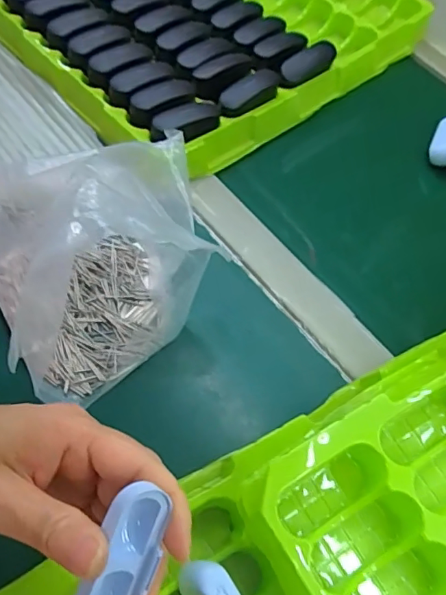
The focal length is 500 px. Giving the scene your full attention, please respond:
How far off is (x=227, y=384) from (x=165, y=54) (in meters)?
0.310

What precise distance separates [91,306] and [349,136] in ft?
1.021

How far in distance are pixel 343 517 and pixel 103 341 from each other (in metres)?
0.198

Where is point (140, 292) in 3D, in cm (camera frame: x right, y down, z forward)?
(-6.3, 0.0, 38.1)

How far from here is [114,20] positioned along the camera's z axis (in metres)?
0.509

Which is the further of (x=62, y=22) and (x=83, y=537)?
(x=62, y=22)

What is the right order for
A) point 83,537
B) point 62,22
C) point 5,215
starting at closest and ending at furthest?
point 83,537 → point 5,215 → point 62,22

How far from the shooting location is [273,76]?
0.494 meters

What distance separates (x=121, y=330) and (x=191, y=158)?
170 millimetres

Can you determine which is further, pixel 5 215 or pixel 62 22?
pixel 62 22

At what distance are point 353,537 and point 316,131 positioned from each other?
1.241 ft

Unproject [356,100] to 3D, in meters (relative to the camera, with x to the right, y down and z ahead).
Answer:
(0.135, -0.194, 0.546)

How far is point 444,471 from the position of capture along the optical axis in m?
0.303

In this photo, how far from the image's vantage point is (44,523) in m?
0.181

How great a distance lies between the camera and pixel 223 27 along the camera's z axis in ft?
1.756

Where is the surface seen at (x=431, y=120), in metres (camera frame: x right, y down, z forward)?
(0.204, -0.167, 0.526)

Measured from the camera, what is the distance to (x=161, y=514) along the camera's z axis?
0.622ft

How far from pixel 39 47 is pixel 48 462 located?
0.427m

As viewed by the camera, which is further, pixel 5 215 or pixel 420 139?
pixel 420 139

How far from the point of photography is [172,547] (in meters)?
0.190

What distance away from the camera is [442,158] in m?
0.501

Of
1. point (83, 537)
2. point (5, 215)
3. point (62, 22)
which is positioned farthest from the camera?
point (62, 22)

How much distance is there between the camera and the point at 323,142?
1.669ft
